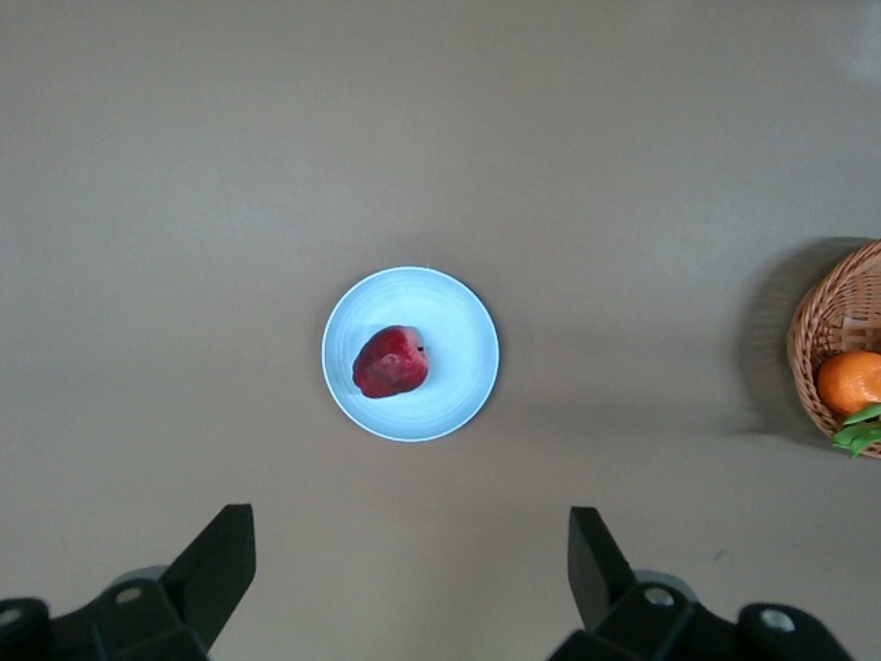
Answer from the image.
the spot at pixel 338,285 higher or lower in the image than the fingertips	higher
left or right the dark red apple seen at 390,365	left
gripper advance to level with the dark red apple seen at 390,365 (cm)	39.5
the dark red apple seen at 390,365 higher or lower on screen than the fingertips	higher
